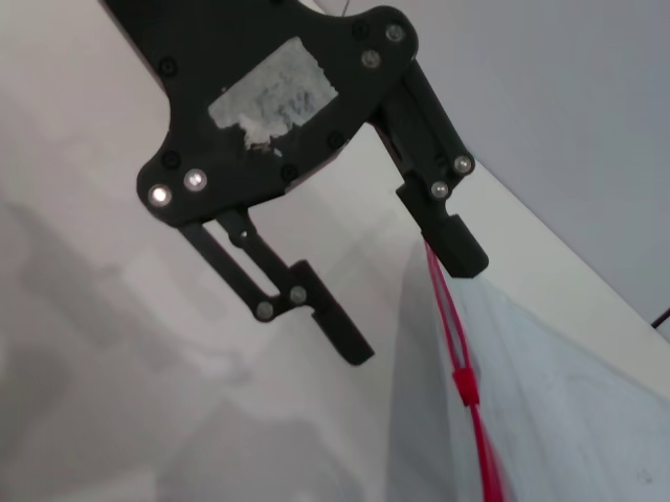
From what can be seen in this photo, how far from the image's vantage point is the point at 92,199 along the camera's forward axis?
1.219 feet

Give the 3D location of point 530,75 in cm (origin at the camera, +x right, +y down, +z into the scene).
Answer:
(13.7, -12.9, 46.7)

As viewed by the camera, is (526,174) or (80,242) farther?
(526,174)

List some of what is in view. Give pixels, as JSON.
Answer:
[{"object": "zipper", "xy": [448, 314]}, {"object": "small red slider", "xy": [461, 385]}]

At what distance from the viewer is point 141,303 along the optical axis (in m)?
0.335

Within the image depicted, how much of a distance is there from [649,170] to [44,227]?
0.373 m

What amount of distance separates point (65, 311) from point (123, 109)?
169mm

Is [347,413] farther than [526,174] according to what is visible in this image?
No

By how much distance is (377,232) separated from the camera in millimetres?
430

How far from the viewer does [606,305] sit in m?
0.456

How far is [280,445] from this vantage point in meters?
0.307

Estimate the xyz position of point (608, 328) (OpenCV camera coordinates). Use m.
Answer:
(0.184, 0.053, 0.440)

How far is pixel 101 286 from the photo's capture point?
1.098 ft

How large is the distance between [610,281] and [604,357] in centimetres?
7.3

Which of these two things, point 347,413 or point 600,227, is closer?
point 347,413

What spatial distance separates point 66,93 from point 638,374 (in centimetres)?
41.9

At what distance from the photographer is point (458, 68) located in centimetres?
51.7

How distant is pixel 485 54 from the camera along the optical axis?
492 mm
